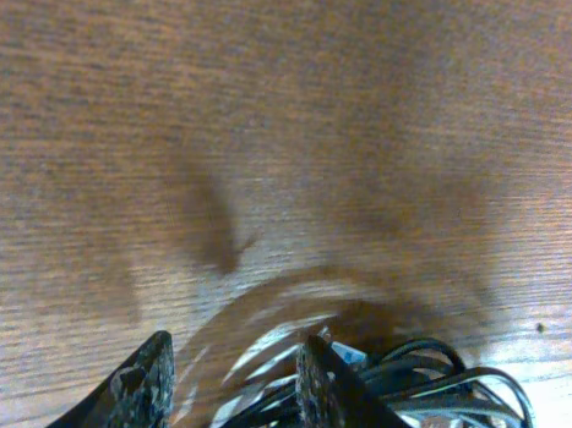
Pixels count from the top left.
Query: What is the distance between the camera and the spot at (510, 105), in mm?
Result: Approximately 138 millimetres.
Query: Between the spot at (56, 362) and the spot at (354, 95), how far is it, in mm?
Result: Approximately 107 millimetres.
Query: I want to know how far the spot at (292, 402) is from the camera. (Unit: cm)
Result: Approximately 12.8 centimetres.
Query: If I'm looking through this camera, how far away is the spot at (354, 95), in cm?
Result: Approximately 11.3 centimetres.
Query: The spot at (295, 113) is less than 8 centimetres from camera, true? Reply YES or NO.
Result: NO.
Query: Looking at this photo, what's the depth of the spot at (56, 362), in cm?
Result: Approximately 9.7 centimetres.
